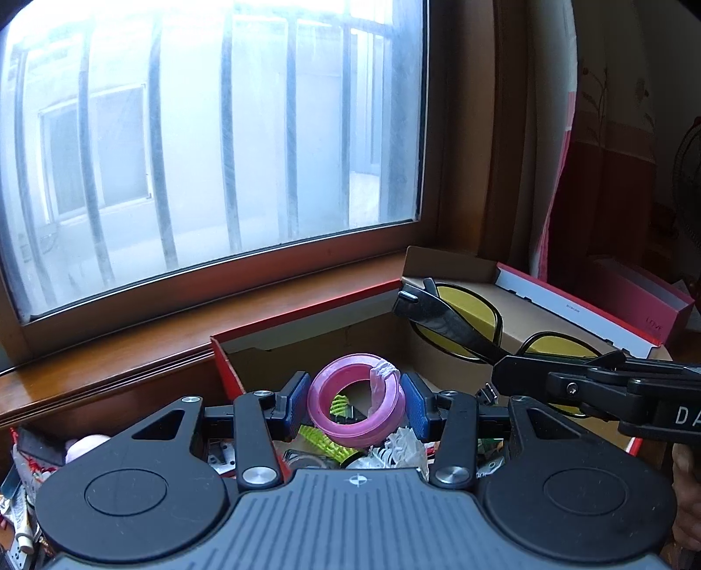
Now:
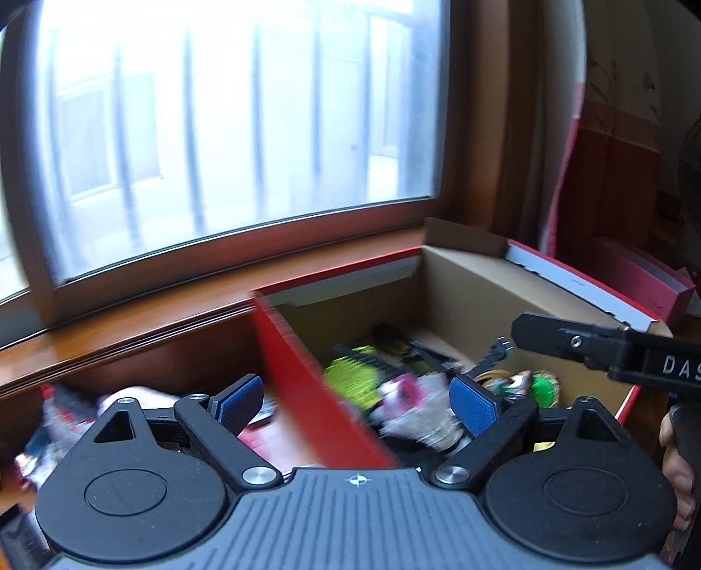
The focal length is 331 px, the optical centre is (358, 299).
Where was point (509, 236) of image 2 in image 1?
[499, 260]
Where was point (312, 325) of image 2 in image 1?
[283, 369]
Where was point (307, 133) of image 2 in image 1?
[282, 155]
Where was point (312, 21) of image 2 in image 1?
[287, 35]
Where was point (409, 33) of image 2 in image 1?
[390, 45]
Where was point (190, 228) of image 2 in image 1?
[160, 261]
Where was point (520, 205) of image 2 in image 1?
[509, 226]
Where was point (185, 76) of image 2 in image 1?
[153, 96]
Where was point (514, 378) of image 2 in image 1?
hidden
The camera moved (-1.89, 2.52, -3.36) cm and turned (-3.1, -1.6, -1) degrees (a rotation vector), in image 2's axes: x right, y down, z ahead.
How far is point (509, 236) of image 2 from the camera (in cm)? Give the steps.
In image 1: (499, 260)
Lens distortion: too large to triangulate
Depth by eye ≈ 62.6 cm
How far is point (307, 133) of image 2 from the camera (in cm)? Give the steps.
In image 1: (282, 155)
Lens distortion: too large to triangulate
Depth by eye ≈ 54.6 cm
